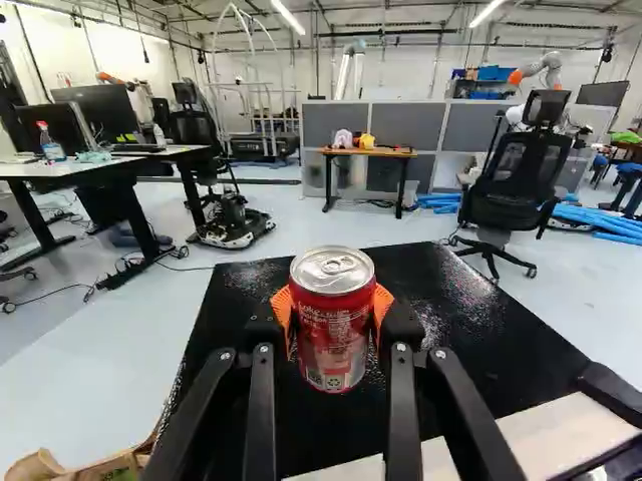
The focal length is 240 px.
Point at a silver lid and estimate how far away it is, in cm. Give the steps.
Pixel: (328, 270)
Edge pixels: (290, 270), (373, 270)
Apparent size = 373 - 290 = 83 px
True size ≈ 5.7 cm
Distance = focal length × true size / apparent size = 240 × 5.7 / 83 = 16.5 cm
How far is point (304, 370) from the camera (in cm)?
18.9
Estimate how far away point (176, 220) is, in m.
2.677
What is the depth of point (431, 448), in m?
0.200
